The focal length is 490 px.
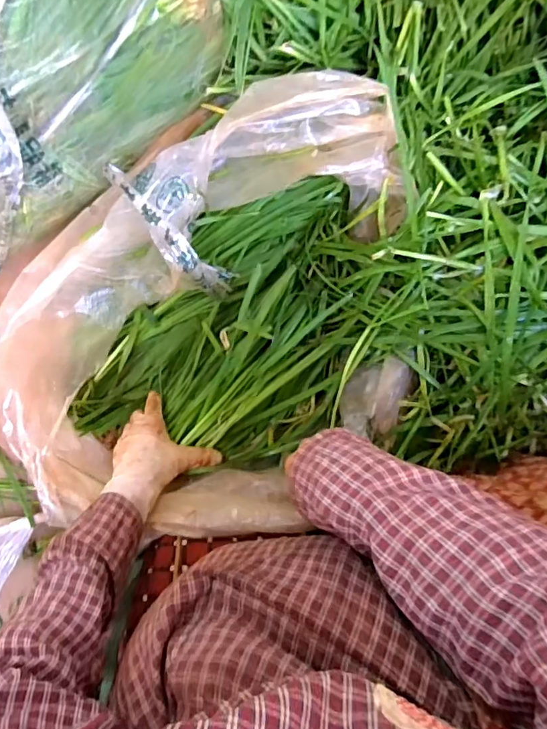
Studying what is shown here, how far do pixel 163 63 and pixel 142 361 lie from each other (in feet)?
1.142

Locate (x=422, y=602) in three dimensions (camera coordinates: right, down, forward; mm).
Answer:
(90, 147, 320)

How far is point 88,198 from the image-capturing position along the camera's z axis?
56.7 cm

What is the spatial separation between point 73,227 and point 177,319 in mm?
171

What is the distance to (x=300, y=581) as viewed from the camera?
36.1 centimetres

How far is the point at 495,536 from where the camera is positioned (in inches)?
12.45

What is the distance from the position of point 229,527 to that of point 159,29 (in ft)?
1.584

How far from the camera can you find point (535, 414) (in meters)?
0.563

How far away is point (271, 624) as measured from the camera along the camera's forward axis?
0.359 meters

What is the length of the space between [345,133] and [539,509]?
386 millimetres

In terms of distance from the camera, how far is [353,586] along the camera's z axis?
35.5cm

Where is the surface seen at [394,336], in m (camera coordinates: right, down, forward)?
(0.123, -0.031, 0.532)

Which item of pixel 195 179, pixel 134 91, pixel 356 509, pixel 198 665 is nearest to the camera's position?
pixel 198 665

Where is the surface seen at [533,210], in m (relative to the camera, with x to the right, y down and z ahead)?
(0.270, -0.164, 0.550)

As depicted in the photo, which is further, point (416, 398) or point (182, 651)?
point (416, 398)

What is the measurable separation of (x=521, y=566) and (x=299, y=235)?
41.5cm

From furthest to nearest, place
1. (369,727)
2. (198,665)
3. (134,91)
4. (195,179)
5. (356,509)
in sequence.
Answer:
(195,179) → (134,91) → (356,509) → (198,665) → (369,727)

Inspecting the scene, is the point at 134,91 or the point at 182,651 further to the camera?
the point at 134,91

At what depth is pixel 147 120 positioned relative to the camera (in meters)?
0.532

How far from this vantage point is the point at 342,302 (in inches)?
21.57

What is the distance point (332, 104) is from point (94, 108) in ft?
0.780

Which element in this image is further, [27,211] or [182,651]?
[27,211]

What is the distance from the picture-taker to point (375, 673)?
32.5cm
